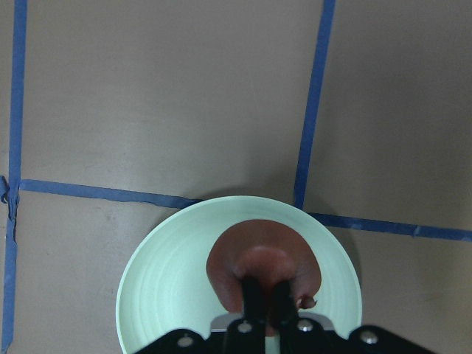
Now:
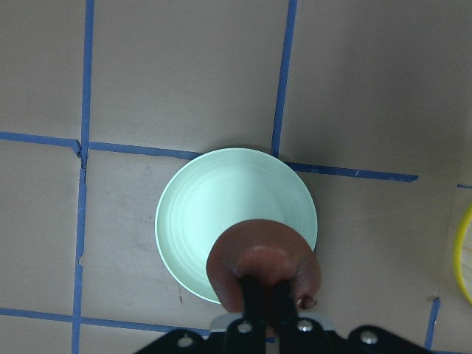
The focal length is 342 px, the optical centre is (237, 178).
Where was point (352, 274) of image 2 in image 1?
out of view
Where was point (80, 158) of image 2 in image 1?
[6, 204]
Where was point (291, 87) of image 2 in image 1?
[325, 103]
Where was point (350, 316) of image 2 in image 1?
out of view
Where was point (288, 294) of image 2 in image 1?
on the gripper
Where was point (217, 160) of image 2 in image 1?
[214, 211]
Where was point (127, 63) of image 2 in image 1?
[80, 63]
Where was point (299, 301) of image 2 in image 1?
on the gripper
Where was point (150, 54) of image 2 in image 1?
[114, 49]
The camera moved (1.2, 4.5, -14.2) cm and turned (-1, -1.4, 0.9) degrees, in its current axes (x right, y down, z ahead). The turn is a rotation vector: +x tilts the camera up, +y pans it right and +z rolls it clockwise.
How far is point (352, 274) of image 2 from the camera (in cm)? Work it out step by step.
In image 1: out of view, so can't triangulate
Depth by eye ≈ 45.7 cm
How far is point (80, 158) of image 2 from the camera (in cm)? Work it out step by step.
In image 1: (6, 204)
Lens distortion: small
Without the rotation = (6, 204) rotated by (1, 1.4, -0.9) degrees = (19, 201)
Disparity in x = 19 - 80 = -61 px
Pixels from centre = 19 - 237 = -218 px
Depth = (focal length * move right - pixels from centre * move ahead) / disparity = (342 * 1.2 - (-218) * (-14.2)) / (-61) = (410.4 - 3095.6) / (-61) = -2685.2 / (-61) = 44.0 cm
